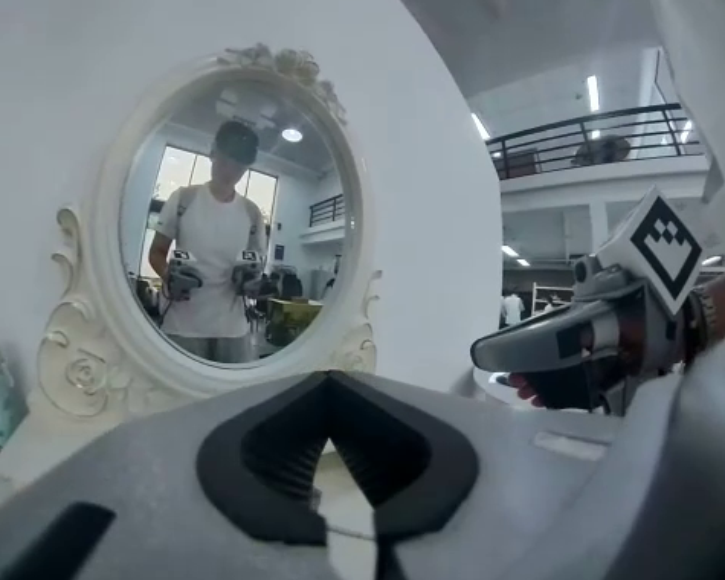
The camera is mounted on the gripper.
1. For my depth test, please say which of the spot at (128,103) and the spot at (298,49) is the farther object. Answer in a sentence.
Of the spot at (128,103) and the spot at (298,49), the one with the larger depth is the spot at (298,49).
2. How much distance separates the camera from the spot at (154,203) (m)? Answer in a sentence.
The z-distance from the camera to the spot at (154,203) is 0.258 m.
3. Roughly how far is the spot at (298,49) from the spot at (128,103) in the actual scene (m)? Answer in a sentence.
The spot at (298,49) and the spot at (128,103) are 0.366 m apart.
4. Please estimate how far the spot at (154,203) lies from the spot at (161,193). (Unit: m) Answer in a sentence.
The spot at (161,193) lies at a distance from the spot at (154,203) of about 0.021 m.
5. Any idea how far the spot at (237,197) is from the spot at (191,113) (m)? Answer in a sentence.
Taking depth into account, the spot at (237,197) and the spot at (191,113) are 0.180 m apart.
